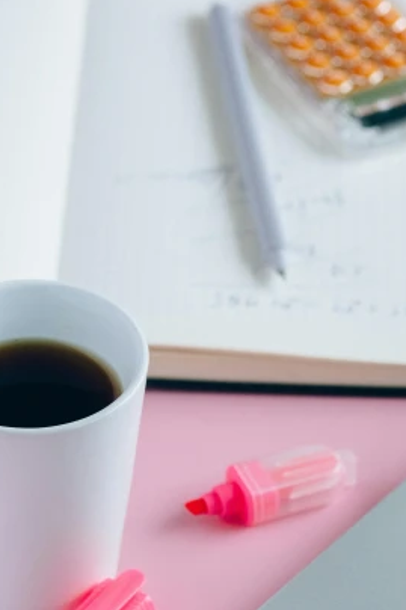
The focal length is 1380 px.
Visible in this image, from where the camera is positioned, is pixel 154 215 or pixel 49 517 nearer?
pixel 49 517

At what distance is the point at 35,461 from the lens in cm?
50

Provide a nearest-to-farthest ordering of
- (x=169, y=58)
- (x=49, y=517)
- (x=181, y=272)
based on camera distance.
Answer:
(x=49, y=517) → (x=181, y=272) → (x=169, y=58)

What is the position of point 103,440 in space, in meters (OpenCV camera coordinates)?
(-0.04, 0.05, 0.50)

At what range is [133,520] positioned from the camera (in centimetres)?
62

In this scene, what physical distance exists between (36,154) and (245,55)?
0.18 metres

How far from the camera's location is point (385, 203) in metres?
0.79

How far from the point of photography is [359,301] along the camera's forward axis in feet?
2.37

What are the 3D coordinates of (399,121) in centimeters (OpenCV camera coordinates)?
(12, -11, 82)

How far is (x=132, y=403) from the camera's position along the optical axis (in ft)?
1.66

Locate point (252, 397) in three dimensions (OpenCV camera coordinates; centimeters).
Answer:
(2, 5, 69)

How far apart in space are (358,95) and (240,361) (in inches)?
8.8

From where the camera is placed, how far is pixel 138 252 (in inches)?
29.1

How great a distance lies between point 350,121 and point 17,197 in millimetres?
207

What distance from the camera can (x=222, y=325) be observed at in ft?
2.28

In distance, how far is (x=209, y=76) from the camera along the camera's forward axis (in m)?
0.87

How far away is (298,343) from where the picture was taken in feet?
2.26

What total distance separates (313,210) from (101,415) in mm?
314

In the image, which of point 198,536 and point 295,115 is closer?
point 198,536

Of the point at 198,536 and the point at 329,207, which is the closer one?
the point at 198,536

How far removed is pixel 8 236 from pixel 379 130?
9.3 inches

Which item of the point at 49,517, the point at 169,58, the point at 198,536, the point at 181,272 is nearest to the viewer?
the point at 49,517

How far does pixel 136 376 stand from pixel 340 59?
1.31 feet
